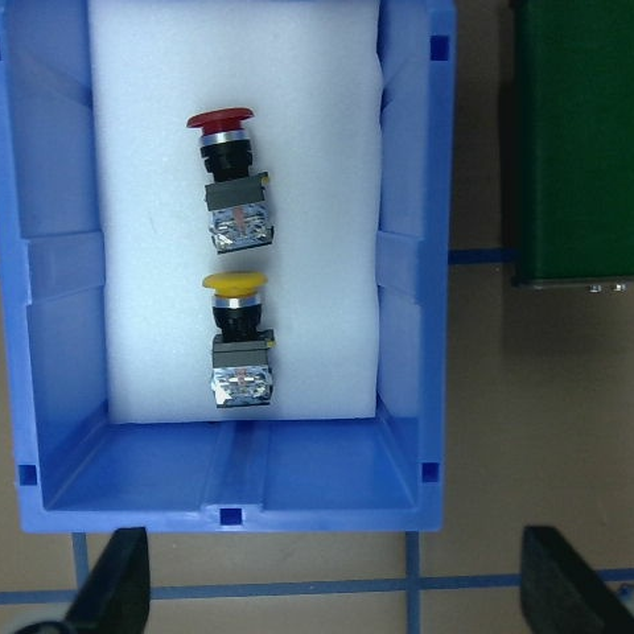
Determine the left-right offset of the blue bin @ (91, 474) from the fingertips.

Roughly 0.12 meters to the left.

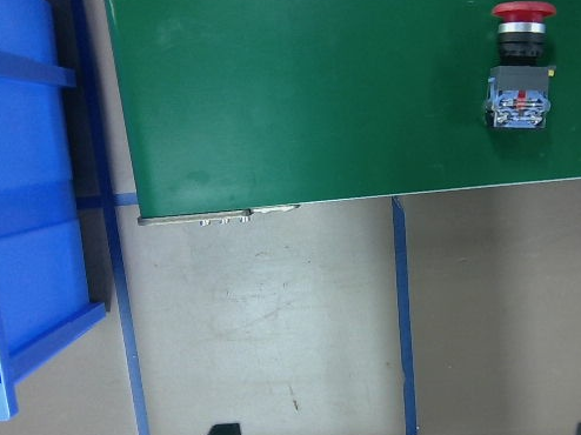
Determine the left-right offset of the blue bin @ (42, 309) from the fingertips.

Roughly 0.25 meters to the left.

